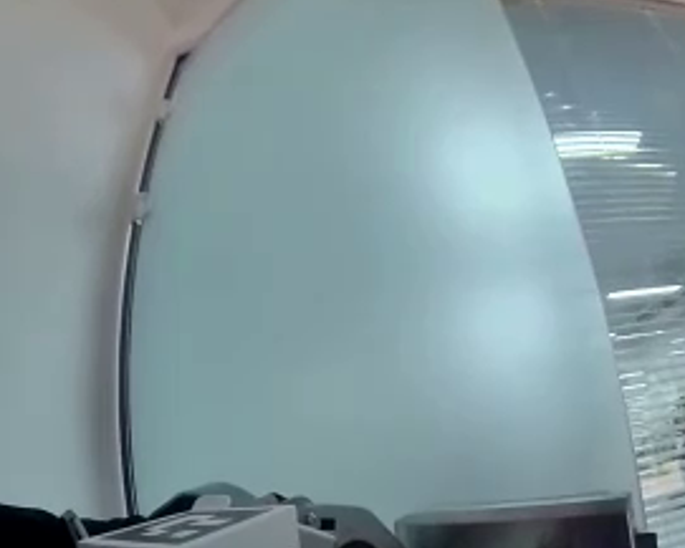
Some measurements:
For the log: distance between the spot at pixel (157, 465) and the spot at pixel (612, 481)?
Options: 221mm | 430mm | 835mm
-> 835mm
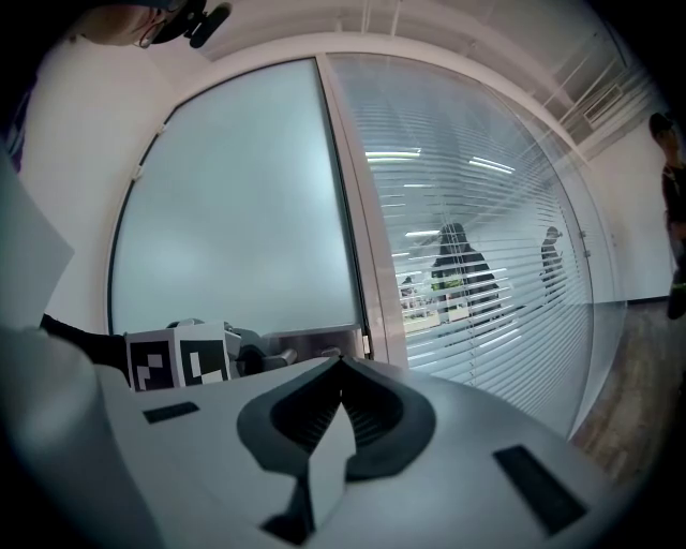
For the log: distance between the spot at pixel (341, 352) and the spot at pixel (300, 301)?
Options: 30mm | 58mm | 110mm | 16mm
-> 110mm
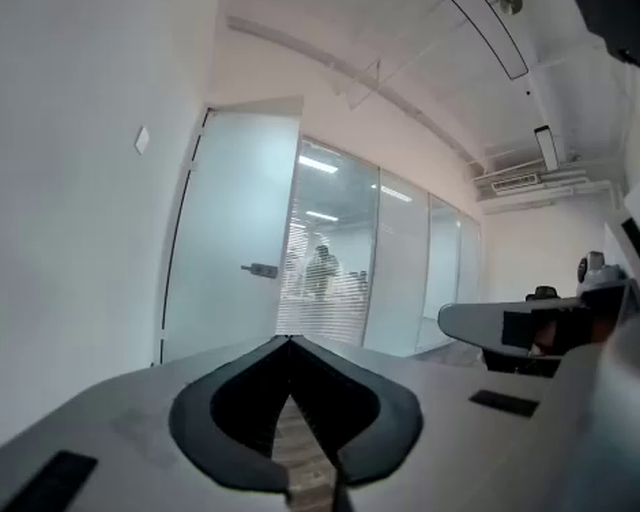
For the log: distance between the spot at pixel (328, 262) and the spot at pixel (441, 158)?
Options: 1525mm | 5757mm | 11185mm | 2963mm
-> 2963mm
